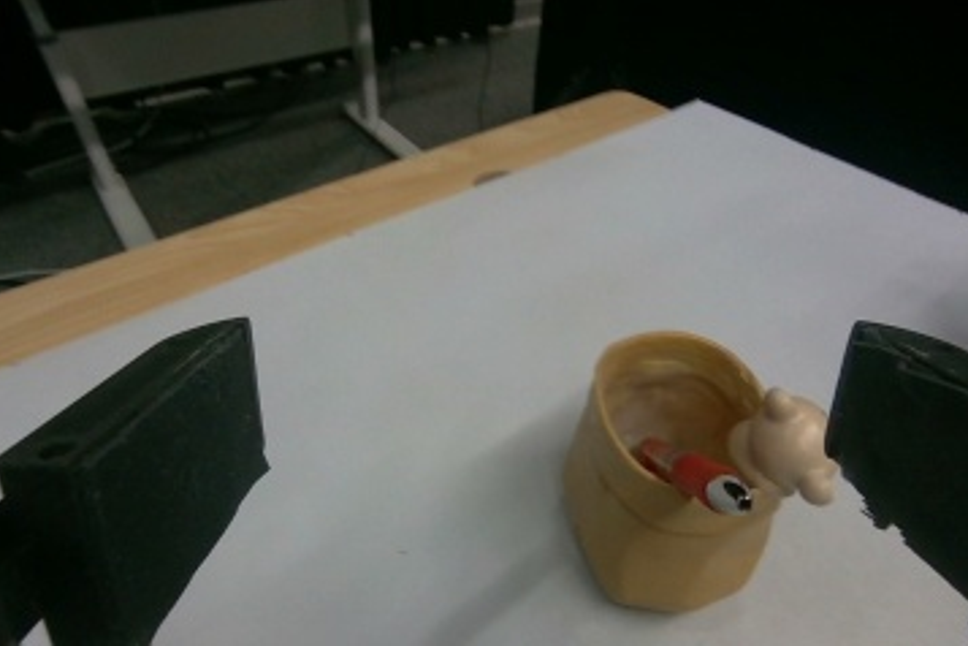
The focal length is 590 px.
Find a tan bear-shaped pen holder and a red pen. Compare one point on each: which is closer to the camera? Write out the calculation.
Tan bear-shaped pen holder: at (673, 552), depth ≈ 20.0 cm
Red pen: at (698, 476), depth ≈ 16.8 cm
Depths: 16.8 < 20.0
Answer: red pen
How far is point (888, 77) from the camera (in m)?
0.78
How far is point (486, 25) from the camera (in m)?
2.60
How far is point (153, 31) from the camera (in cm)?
141.8
